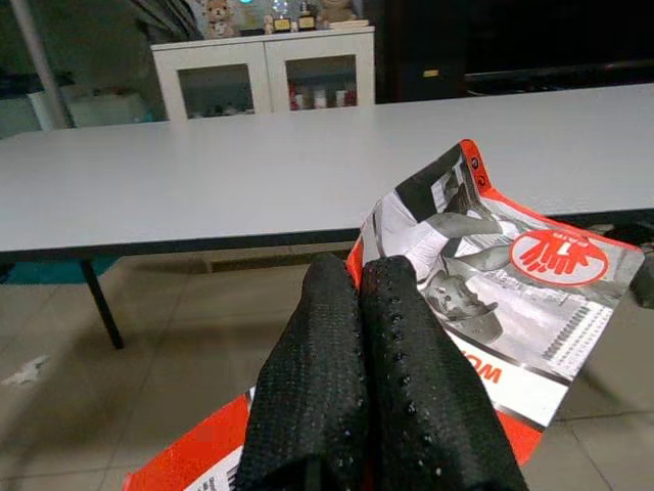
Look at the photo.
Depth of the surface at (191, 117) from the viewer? 138.0 centimetres
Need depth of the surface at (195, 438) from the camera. 9.6 centimetres
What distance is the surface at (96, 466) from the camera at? 90.9 centimetres
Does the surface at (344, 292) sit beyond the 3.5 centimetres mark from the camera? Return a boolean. true
